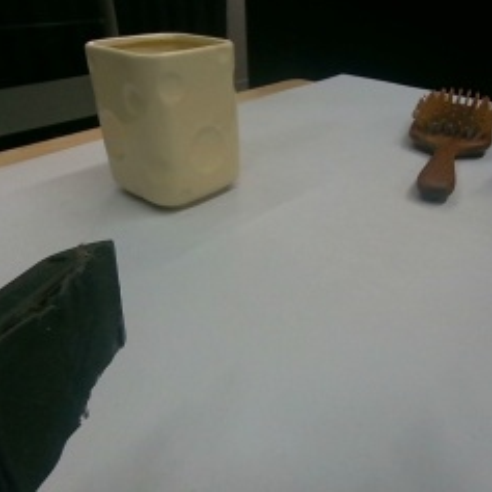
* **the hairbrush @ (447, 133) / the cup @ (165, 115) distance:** 27.7 centimetres
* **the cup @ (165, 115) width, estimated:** 9.9 centimetres
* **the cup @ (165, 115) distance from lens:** 29.4 centimetres
